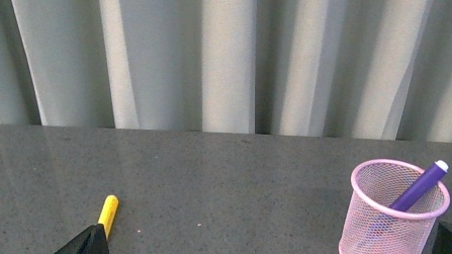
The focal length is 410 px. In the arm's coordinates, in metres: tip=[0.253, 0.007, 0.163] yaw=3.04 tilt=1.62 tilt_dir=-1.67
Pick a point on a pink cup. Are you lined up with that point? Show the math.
Pink cup: at (382, 242)
Going straight down, the gripper lands: below the image
Error right in the image ≈ 0.142 m
Error up in the image ≈ 0.221 m
Image right, in the arm's axes = (cos(yaw), sin(yaw)) = (cos(3.04), sin(3.04)) = (-0.995, 0.101)
Image up, in the arm's axes = (-sin(yaw), cos(yaw)) = (-0.101, -0.995)
Move = error right × image right + error up × image up = 0.142 × (-0.995, 0.101) + 0.221 × (-0.101, -0.995) = (-0.164, -0.206) m
New position = tip + move = (0.253, 0.007) + (-0.164, -0.206) = (0.089, -0.199) m
Distance to move = √((-0.164)² + (-0.206)²) = 0.263 m
Lined up (within 0.02 m)? 0.263 ≥ 0.02, so no
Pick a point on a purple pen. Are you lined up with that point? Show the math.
Purple pen: at (429, 178)
Going straight down, the gripper lands: below the image
Error right in the image ≈ 0.187 m
Error up in the image ≈ 0.252 m
Image right, in the arm's axes = (cos(yaw), sin(yaw)) = (cos(3.04), sin(3.04)) = (-0.995, 0.101)
Image up, in the arm's axes = (-sin(yaw), cos(yaw)) = (-0.101, -0.995)
Move = error right × image right + error up × image up = 0.187 × (-0.995, 0.101) + 0.252 × (-0.101, -0.995) = (-0.212, -0.232) m
New position = tip + move = (0.253, 0.007) + (-0.212, -0.232) = (0.041, -0.225) m
Distance to move = √((-0.212)² + (-0.232)²) = 0.314 m
Lined up (within 0.02 m)? 0.314 ≥ 0.02, so no
